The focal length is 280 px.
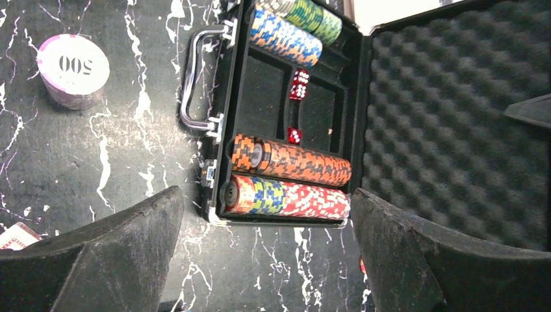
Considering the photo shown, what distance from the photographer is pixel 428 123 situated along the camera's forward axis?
35.1 cm

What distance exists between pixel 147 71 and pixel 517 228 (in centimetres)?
40.2

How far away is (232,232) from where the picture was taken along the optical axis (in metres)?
0.33

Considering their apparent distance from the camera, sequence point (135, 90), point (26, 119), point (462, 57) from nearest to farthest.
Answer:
point (26, 119)
point (135, 90)
point (462, 57)

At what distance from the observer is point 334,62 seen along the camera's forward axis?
39.7cm

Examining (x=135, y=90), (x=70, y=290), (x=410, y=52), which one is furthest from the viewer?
(x=410, y=52)

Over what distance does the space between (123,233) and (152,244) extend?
0.91 inches

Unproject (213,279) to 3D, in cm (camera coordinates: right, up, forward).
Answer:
(-6.4, -13.5, 31.2)

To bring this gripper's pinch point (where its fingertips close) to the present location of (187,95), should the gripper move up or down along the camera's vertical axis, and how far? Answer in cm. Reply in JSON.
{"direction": "up", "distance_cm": 8.3}

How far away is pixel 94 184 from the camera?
247mm

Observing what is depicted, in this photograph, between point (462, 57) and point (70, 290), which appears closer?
point (70, 290)

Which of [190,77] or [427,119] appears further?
[427,119]

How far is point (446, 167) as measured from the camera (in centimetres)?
33.1

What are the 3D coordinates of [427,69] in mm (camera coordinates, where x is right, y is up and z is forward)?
(203, 116, 361)

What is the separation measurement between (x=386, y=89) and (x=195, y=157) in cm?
27.8

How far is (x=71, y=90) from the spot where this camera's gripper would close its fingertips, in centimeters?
14.7

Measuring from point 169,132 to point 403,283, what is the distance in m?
0.25

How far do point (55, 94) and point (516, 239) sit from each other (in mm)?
429

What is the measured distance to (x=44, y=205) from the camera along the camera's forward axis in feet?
0.74

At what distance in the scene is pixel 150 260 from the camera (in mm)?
107

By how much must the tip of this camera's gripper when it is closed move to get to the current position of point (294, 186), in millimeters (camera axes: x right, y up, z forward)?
(30, -14, 179)

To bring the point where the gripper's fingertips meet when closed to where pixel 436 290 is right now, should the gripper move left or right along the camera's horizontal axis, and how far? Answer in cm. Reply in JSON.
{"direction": "right", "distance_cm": 4.5}

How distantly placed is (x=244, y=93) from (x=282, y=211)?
144 mm

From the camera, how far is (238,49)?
0.30 metres

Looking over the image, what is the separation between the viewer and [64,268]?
6.3 cm

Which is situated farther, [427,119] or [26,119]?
[427,119]

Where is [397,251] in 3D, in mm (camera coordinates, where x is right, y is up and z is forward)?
(43, -31, 94)
